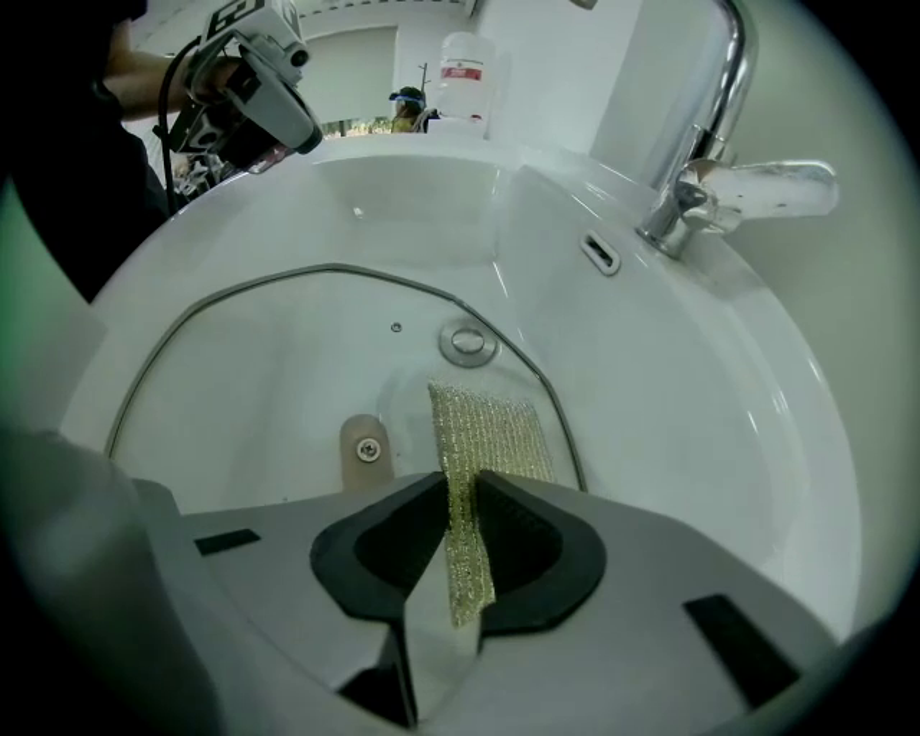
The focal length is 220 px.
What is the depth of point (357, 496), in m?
0.073
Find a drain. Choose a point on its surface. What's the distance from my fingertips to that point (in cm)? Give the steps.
Where the fingertips would meet: at (447, 468), depth ≈ 10.7 cm
Drain: at (465, 341), depth ≈ 23.7 cm
Forward = object depth - fingertip depth = 23.7 - 10.7 = 13.0 cm
Right of the fingertips ≈ 1.1 cm
Down from the fingertips ≈ -8.1 cm
Distance = √(forward² + right² + down²) = √(13.0² + 1.1² + (-8.1)²) = 15.4 cm
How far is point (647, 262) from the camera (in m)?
0.121
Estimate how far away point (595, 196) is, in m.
0.195
